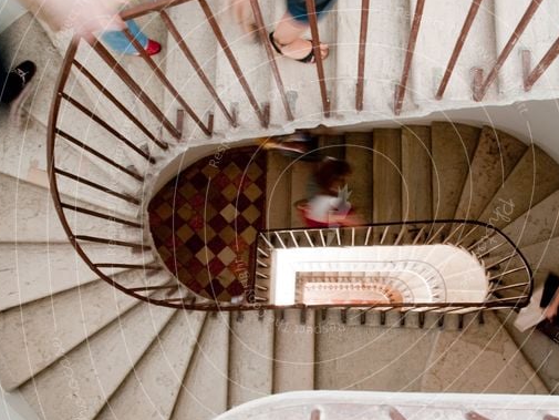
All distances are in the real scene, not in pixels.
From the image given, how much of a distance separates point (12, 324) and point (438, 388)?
269 centimetres

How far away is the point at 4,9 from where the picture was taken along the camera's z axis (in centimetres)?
280

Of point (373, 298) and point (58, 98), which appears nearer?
point (58, 98)

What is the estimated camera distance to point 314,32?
1705mm

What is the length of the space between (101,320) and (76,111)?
3.91 feet

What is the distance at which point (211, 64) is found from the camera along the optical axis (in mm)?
2600

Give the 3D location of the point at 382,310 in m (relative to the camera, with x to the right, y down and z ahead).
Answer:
(0.78, 0.76, 3.60)

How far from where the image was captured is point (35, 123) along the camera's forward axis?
2.79m

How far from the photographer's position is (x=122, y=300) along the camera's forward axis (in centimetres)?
308

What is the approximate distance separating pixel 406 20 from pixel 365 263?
8.76ft

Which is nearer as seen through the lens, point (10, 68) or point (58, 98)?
point (58, 98)

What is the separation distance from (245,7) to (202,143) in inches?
28.1

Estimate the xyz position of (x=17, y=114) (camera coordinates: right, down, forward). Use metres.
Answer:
(-1.34, -0.48, 2.77)

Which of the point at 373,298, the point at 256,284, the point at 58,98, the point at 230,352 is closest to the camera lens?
the point at 58,98

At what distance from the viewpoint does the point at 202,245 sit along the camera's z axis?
4.29 meters

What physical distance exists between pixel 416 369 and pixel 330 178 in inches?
62.4

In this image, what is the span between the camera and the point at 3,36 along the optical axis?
284cm

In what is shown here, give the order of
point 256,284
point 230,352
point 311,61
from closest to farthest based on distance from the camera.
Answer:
point 311,61, point 230,352, point 256,284

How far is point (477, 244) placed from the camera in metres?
3.83

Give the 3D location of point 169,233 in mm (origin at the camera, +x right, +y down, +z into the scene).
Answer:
(-909, 206, 4277)

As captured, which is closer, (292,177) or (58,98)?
(58,98)

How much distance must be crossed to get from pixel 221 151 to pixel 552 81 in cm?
291

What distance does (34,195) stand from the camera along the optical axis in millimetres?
2851
